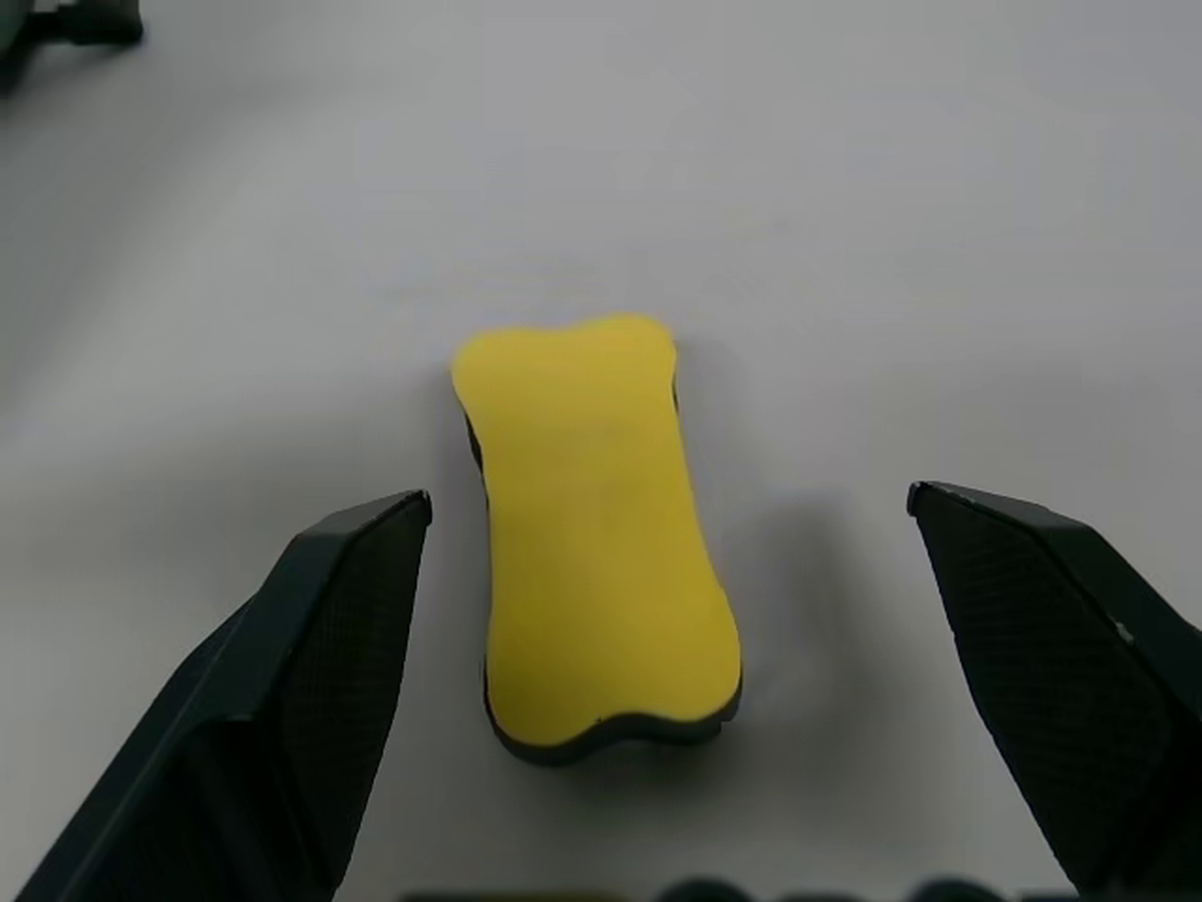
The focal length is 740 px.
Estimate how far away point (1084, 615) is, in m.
0.07
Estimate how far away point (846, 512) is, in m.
0.12
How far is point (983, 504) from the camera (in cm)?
8.6
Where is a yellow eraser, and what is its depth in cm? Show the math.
Location: (592, 536)
Endpoints: (489, 551), (700, 525)
Span in pixels = √((700 − 489)² + (551 − 525)²) = 213 px
True span ≈ 3.0 cm
Distance = focal length × true span ÷ span in pixels = 740 × 3.0 ÷ 213 = 10.4 cm
